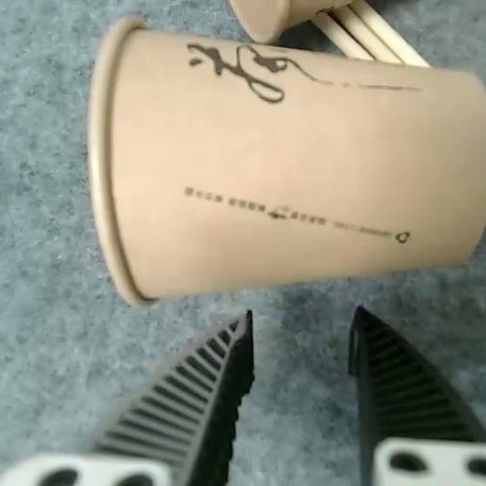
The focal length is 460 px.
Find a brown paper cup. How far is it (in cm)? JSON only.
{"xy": [273, 167], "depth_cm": 9.1}
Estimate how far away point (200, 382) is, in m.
0.097
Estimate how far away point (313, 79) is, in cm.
9.6
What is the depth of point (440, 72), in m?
0.106
